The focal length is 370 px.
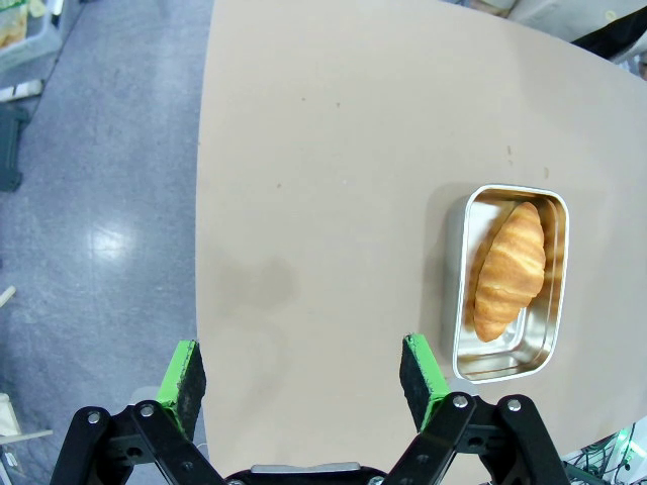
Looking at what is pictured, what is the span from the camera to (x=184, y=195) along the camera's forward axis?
1.15 metres

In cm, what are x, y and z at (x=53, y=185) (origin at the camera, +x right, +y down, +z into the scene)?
(-96.7, -23.9, 109.5)

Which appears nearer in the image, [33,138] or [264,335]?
[264,335]

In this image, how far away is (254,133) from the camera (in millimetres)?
320

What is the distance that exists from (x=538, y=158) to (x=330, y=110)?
23.7 cm

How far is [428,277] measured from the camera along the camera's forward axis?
349 mm

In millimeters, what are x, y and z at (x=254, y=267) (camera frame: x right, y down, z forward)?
(-56, 15, 332)

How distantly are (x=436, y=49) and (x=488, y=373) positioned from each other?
1.117ft

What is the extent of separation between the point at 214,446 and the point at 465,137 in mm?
415

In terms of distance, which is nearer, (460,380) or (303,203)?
(303,203)

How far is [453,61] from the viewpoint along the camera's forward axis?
0.33 meters

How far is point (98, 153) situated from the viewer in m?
1.10

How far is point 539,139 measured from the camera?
34.6 centimetres

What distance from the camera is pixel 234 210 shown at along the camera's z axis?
0.33 meters

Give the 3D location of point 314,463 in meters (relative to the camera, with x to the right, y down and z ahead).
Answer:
(-0.001, 0.236, 0.360)

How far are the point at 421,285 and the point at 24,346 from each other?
1573 millimetres

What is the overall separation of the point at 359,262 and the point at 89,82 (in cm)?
129.2

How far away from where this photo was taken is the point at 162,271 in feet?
3.83

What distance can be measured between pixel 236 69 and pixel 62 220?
1170 millimetres

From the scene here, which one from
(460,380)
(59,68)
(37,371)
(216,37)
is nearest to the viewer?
(216,37)

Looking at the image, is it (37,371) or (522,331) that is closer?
(522,331)

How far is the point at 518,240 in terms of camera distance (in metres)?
0.31

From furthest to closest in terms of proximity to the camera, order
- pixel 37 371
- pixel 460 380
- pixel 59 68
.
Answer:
pixel 37 371 → pixel 59 68 → pixel 460 380
